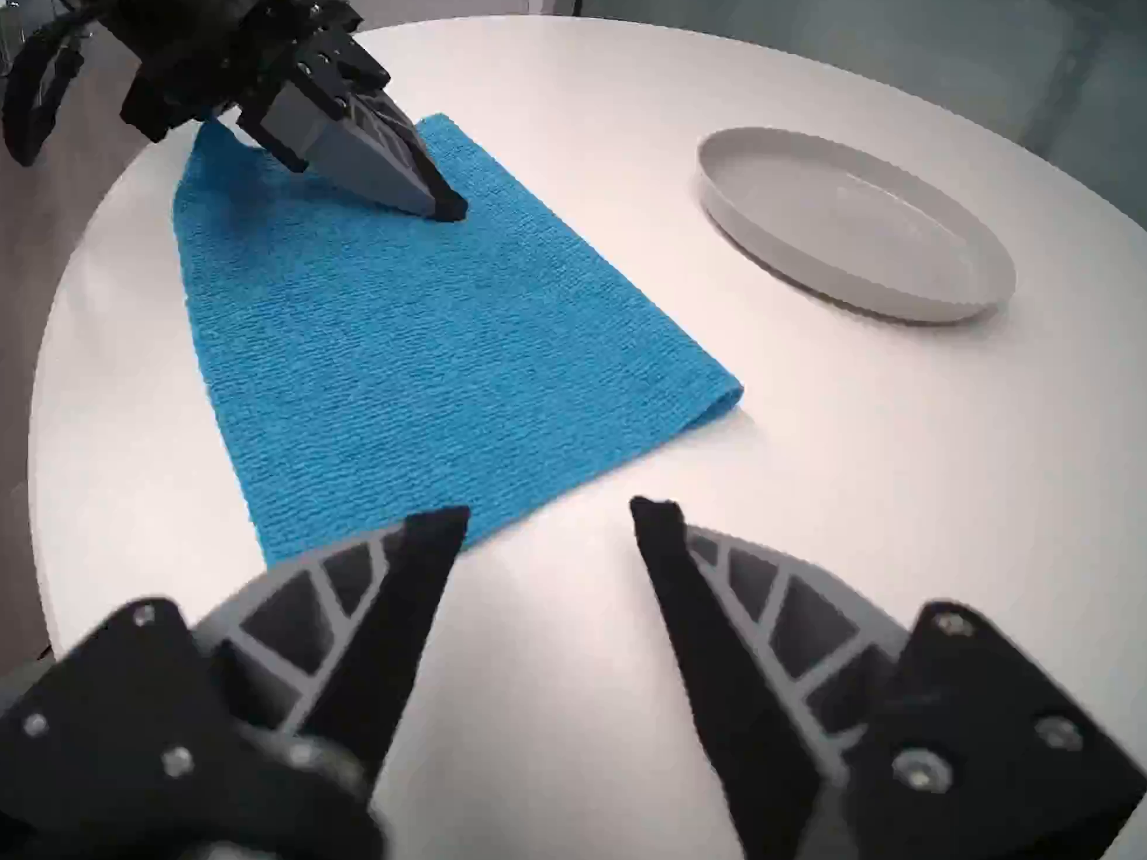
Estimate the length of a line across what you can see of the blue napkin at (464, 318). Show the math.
True size ≈ 16.0 cm
Opposite edges: (196, 348), (646, 298)
Apparent size = √((646 − 196)² + (348 − 298)²) = 453 px
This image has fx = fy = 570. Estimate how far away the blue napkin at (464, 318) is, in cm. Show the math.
Distance = focal length × true size ÷ apparent size = 570 × 16.0 ÷ 453 = 20.1 cm
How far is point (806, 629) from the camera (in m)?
0.079
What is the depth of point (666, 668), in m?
0.129
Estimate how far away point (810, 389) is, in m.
0.210
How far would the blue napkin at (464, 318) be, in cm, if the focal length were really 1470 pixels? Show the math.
Distance = focal length × true size ÷ apparent size = 1470 × 16.0 ÷ 453 = 51.9 cm
